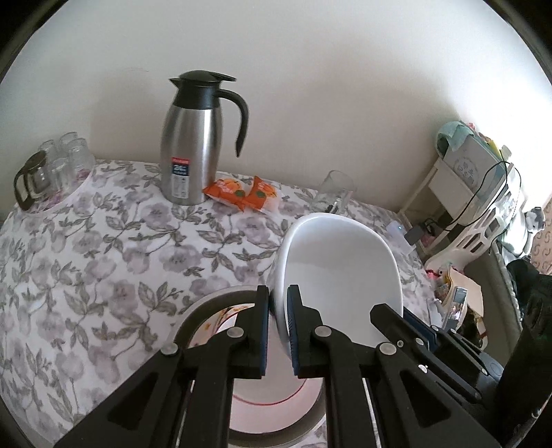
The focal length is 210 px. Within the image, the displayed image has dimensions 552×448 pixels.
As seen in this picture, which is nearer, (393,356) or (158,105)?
(393,356)

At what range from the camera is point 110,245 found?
0.310 m

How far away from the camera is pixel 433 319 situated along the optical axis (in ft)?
1.428

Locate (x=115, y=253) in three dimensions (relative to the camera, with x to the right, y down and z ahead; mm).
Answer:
(-291, 30, 305)

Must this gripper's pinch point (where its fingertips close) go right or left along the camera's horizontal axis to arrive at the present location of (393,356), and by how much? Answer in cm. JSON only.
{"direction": "right", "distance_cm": 4.4}

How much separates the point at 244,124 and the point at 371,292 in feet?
1.120

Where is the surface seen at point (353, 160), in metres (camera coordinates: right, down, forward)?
(0.238, -0.235, 0.589)

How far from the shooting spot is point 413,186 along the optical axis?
67.8 centimetres

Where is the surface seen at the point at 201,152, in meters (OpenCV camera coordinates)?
(-0.137, -0.159, 0.356)

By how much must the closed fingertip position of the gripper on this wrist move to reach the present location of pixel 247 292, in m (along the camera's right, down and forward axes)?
(-0.038, 0.042, 0.157)

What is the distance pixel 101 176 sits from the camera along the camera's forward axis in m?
0.399

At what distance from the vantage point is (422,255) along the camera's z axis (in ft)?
1.986

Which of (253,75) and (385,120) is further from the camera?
(385,120)

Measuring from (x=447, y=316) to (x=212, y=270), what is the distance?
1.878ft

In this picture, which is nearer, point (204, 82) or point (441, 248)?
point (204, 82)

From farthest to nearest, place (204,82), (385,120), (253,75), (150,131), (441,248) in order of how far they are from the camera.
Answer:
(441,248) → (385,120) → (150,131) → (253,75) → (204,82)

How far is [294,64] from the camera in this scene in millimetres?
369

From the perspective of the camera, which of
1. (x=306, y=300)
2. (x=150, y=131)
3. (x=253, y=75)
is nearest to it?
(x=306, y=300)

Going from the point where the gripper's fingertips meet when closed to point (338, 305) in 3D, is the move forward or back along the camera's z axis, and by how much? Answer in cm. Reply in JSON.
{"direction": "forward", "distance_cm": 4.5}

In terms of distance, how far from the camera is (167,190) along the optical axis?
40.6 cm

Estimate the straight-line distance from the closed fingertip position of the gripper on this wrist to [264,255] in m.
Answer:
0.284

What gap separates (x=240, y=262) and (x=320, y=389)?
0.846 feet

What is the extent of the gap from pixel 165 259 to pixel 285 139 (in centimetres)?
41.5

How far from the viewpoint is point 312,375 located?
6.6 centimetres

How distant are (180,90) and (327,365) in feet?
1.330

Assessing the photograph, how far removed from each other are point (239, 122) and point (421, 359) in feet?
1.812

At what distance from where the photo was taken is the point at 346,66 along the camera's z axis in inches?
14.64
